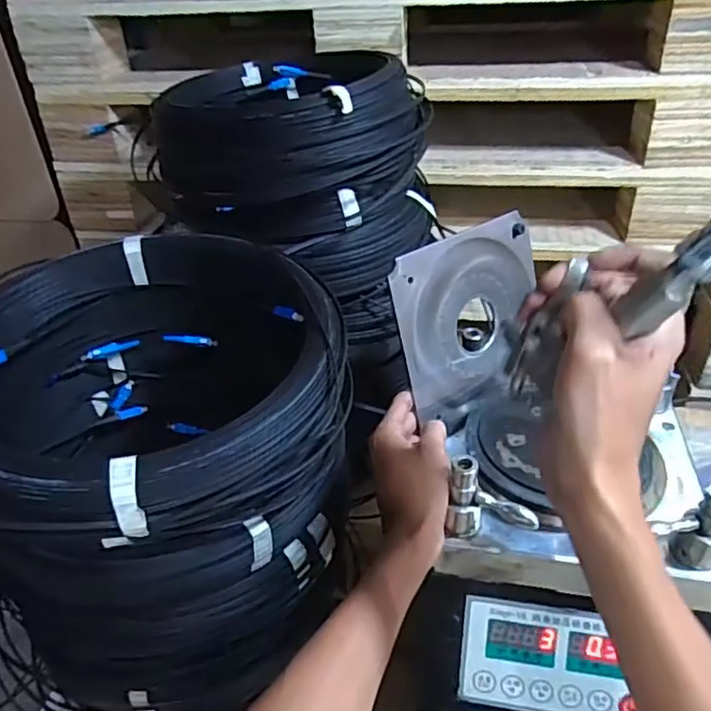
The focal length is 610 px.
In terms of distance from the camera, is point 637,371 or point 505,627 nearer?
point 637,371

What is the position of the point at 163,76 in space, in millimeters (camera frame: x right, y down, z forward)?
(-335, -488, 1071)

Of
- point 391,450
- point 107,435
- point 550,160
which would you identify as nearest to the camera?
point 391,450

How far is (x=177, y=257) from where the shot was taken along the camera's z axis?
60.4 cm

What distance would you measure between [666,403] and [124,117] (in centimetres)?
91.0

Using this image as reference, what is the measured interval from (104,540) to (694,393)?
3.255 ft

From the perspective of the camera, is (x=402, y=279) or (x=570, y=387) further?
(x=402, y=279)

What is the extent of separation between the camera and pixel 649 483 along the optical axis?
50.0 centimetres

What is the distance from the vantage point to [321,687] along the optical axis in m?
0.331

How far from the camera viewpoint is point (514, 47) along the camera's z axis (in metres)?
1.259

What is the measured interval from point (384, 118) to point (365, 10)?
0.915 ft

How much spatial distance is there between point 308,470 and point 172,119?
1.504 ft

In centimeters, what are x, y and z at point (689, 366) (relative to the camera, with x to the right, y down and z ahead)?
(57.0, 1.9, 104.4)

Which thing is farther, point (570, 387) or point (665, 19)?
point (665, 19)

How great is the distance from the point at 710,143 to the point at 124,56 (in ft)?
3.038

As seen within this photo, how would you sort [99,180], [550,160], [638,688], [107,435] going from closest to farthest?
1. [638,688]
2. [107,435]
3. [550,160]
4. [99,180]

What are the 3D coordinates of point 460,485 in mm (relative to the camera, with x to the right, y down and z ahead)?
(78, 96, 455)

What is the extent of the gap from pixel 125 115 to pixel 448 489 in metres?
0.865

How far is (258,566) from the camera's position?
18.11 inches

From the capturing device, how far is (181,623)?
0.455 m

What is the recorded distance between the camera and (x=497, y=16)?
1.222 metres

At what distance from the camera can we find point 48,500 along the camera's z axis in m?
0.358

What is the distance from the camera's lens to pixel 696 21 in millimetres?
782
